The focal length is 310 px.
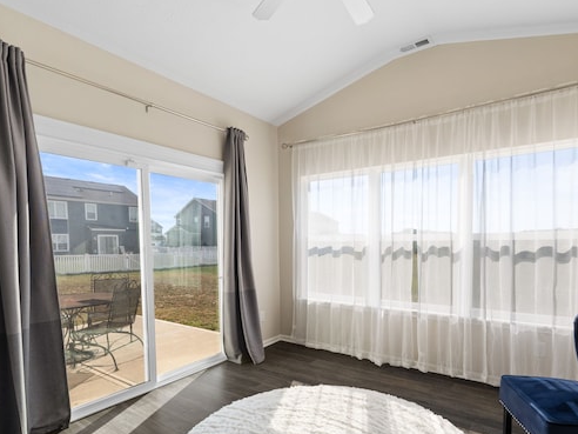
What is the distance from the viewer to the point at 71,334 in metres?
2.39

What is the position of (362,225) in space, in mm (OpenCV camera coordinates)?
(819, 95, 3336)

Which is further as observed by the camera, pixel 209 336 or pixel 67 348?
pixel 209 336

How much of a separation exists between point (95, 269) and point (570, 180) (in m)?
3.81

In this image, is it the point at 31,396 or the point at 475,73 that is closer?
the point at 31,396

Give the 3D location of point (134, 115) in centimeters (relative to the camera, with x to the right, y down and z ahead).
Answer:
(-129, -85, 270)

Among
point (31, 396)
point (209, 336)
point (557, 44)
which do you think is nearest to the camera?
point (31, 396)

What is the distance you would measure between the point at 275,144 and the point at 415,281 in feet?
7.95

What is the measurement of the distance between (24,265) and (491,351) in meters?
3.61

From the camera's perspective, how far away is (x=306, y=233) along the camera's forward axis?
3754 mm

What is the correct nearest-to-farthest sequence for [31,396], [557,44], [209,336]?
[31,396], [557,44], [209,336]

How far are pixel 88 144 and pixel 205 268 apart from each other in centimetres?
153

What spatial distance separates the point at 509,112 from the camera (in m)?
2.56

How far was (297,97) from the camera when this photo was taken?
3632 mm

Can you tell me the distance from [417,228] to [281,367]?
6.53 feet

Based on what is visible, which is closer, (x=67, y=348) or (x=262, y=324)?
(x=67, y=348)

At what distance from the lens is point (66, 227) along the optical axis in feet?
7.73

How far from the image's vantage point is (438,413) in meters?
2.22

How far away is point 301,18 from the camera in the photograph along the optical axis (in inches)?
101

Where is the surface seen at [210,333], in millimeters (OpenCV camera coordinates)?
(-840, 1273, 3358)

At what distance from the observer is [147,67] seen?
9.12 ft

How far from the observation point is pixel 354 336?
133 inches

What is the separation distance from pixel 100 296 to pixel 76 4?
6.88ft
